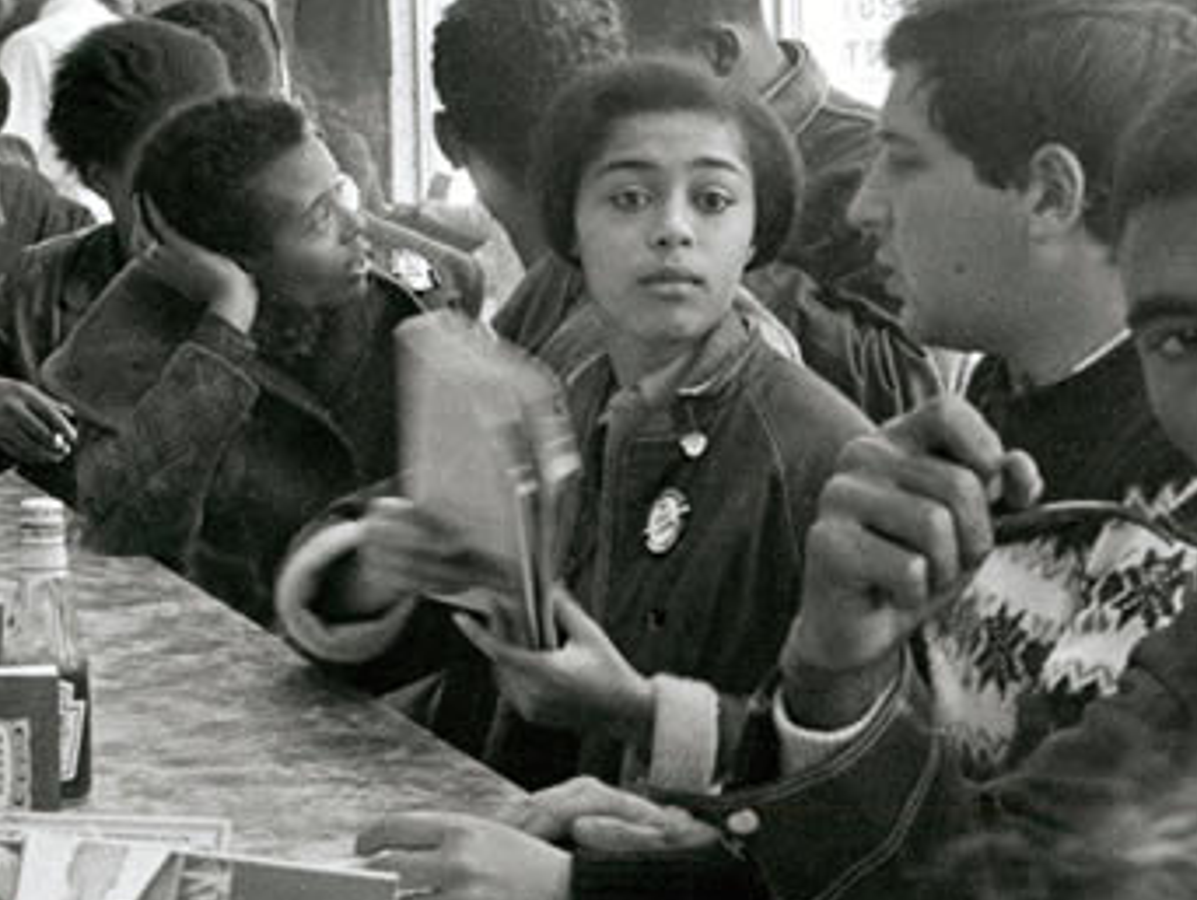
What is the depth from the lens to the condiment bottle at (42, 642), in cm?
293.4
